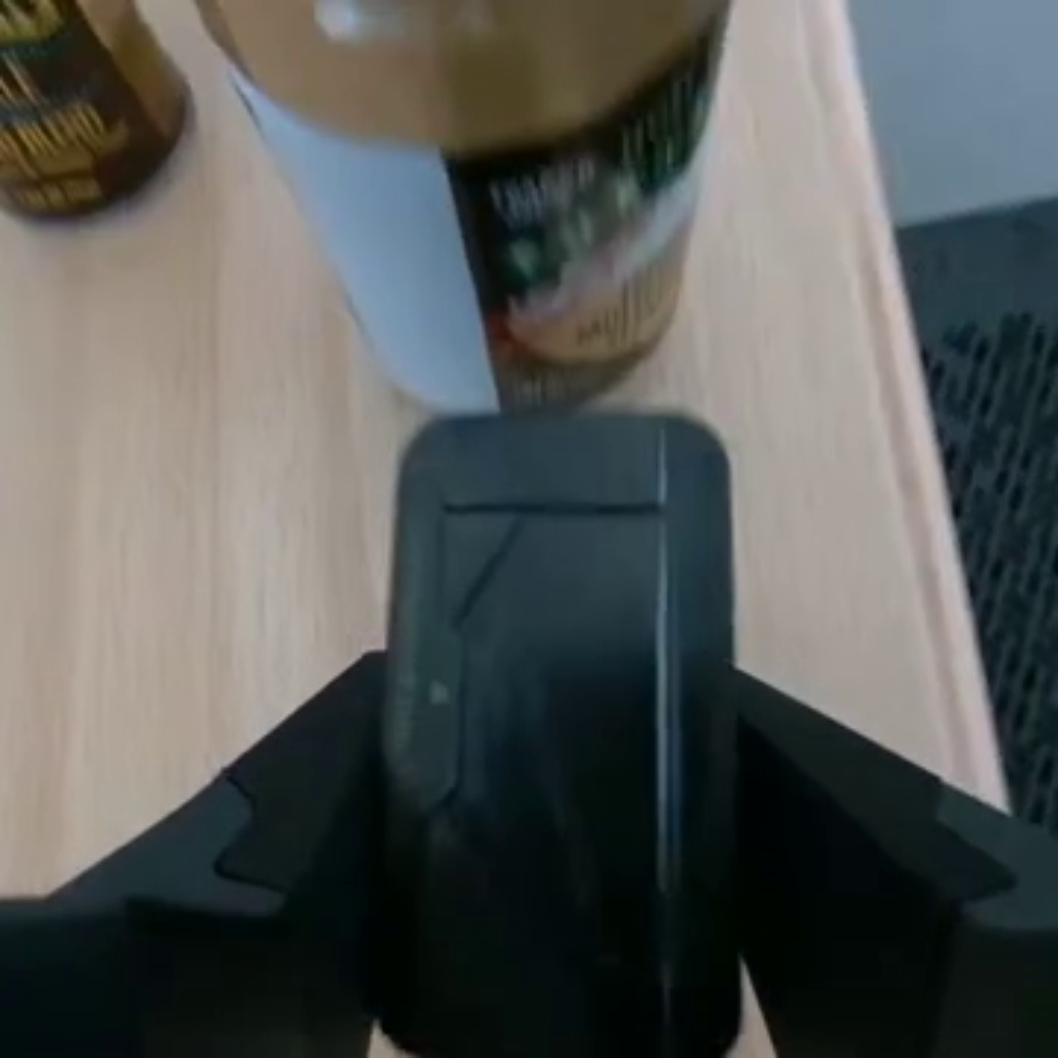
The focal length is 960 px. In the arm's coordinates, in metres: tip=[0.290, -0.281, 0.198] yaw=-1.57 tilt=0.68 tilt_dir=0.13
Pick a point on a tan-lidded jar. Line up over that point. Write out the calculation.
Tan-lidded jar: at (515, 177)
Going straight down, the gripper lands at: (551, 697)
Offset right in the picture ≈ -0.002 m
Offset up in the picture ≈ 0.049 m
Picture right, in the arm's axes = (cos(yaw), sin(yaw)) = (cos(-1.57), sin(-1.57)) = (0.001, -1.000)
Picture up, in the arm's axes = (-sin(yaw), cos(yaw)) = (1.000, 0.001)
Move = offset right × picture right + offset up × picture up = -0.002 × (0.001, -1.000) + 0.049 × (1.000, 0.001) = (0.049, 0.002) m
Target = tip + move = (0.290, -0.281) + (0.049, 0.002) = (0.339, -0.279) m
Distance to move = √(0.049² + 0.002²) = 0.049 m
Lined up before the move (within 0.02 m)? 0.049 ≥ 0.02, so no
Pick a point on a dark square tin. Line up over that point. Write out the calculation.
Dark square tin: at (562, 589)
Going straight down, the gripper lands at: (551, 697)
Offset right in the picture ≈ 0.001 m
Offset up in the picture ≈ 0.005 m
Picture right, in the arm's axes = (cos(yaw), sin(yaw)) = (cos(-1.57), sin(-1.57)) = (0.001, -1.000)
Picture up, in the arm's axes = (-sin(yaw), cos(yaw)) = (1.000, 0.001)
Move = offset right × picture right + offset up × picture up = 0.001 × (0.001, -1.000) + 0.005 × (1.000, 0.001) = (0.005, -0.001) m
Target = tip + move = (0.290, -0.281) + (0.005, -0.001) = (0.295, -0.282) m
Distance to move = √(0.005² + (-0.001)²) = 0.005 m
Lined up before the move (within 0.02 m)? 0.005 < 0.02, so yes
